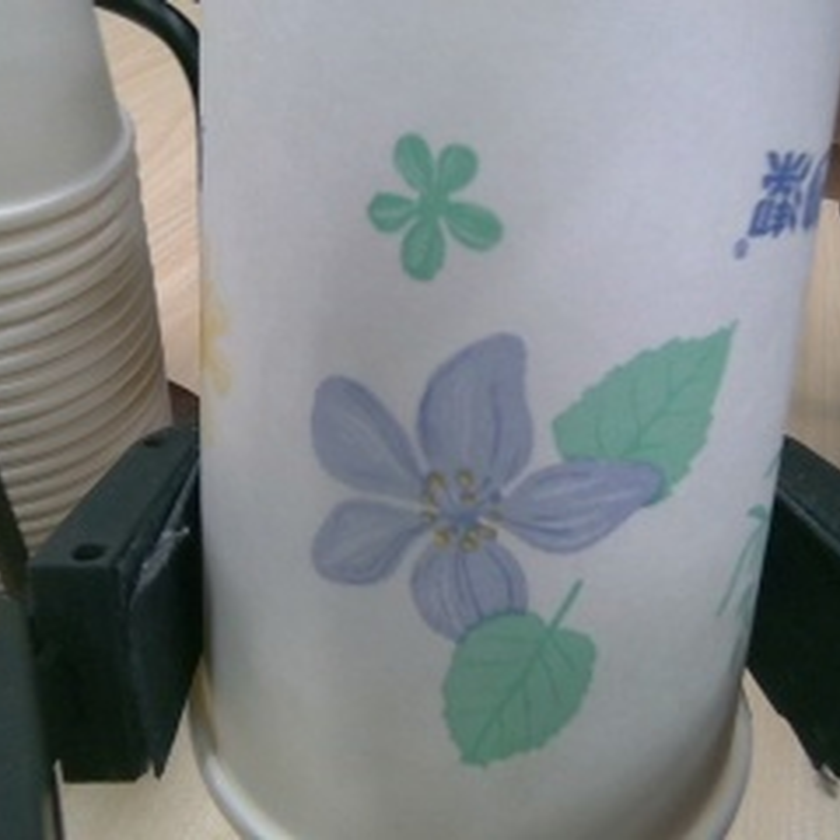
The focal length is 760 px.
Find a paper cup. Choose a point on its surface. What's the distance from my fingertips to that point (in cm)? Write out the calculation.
Where the fingertips would meet: at (450, 470), depth ≈ 11.4 cm
Paper cup: at (516, 176), depth ≈ 4.4 cm
Ahead = object depth - fingertip depth = 4.4 - 11.4 = -7.0 cm
Right of the fingertips ≈ -0.2 cm
Down from the fingertips ≈ -2.2 cm
Distance = √(ahead² + right² + down²) = √((-7.0)² + (-0.2)² + (-2.2)²) = 7.3 cm
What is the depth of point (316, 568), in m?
0.056
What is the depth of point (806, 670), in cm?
6.7
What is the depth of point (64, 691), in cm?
6.2
